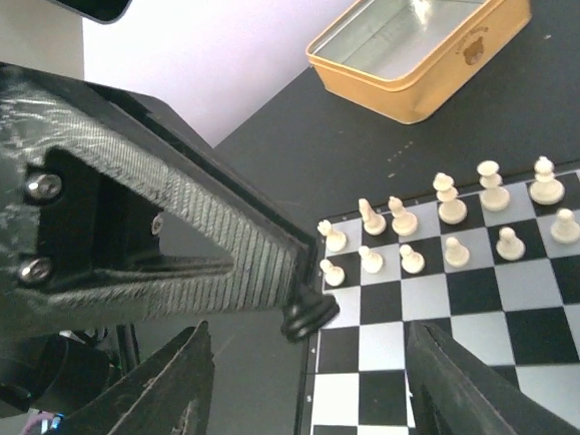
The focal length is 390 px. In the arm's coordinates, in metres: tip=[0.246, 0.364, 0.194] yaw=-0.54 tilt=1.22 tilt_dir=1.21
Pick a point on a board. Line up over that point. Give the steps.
Board: at (539, 316)
Where the gripper would land: (309, 346)
Error right in the image ≈ 0.065 m
Error up in the image ≈ 0.067 m
Image right, in the arm's axes = (cos(yaw), sin(yaw)) = (cos(-0.54), sin(-0.54)) = (0.858, -0.514)
Image up, in the arm's axes = (-sin(yaw), cos(yaw)) = (0.514, 0.858)
Move = error right * image right + error up * image up = 0.065 * (0.858, -0.514) + 0.067 * (0.514, 0.858) = (0.090, 0.024) m
Target = tip + move = (0.246, 0.364) + (0.090, 0.024) = (0.336, 0.388) m
Length of the move = sqrt(0.090^2 + 0.024^2) = 0.093 m
Lined up before moving (within 0.02 m)? 0.093 >= 0.02, so no
